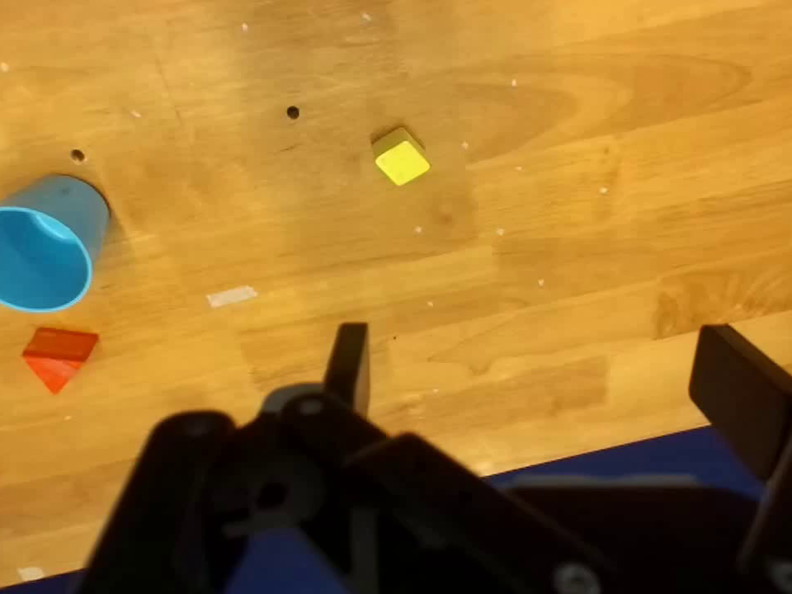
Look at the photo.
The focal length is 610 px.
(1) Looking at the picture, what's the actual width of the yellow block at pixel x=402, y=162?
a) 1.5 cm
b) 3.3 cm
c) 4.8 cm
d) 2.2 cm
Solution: b) 3.3 cm
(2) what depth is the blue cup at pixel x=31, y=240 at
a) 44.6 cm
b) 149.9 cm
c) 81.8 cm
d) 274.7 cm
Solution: a) 44.6 cm
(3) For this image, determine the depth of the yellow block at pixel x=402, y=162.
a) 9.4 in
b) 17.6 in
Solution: b) 17.6 in
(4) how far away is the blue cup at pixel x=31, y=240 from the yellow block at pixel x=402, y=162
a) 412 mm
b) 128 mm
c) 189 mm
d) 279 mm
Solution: d) 279 mm
